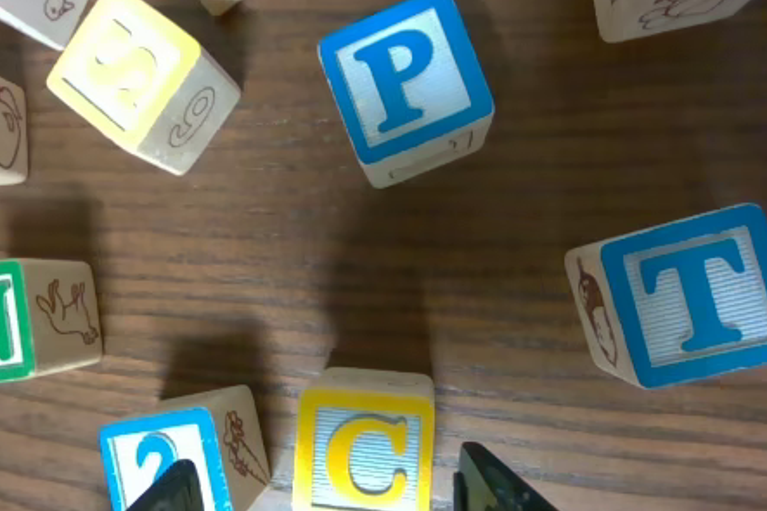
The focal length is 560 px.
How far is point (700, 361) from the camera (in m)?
0.11
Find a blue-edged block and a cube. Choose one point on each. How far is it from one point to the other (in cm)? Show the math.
Blue-edged block: at (412, 97), depth: about 11.8 cm
Cube: at (686, 307), depth: about 10.7 cm
Offset across the image: about 6.7 cm
Depth offset = 11.8 - 10.7 = 1.1 cm
Distance = sqrt(offset across the image^2 + depth offset^2) = sqrt(6.7^2 + 1.1^2) = 6.8 cm
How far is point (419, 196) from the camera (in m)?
0.15
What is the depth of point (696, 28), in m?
0.13
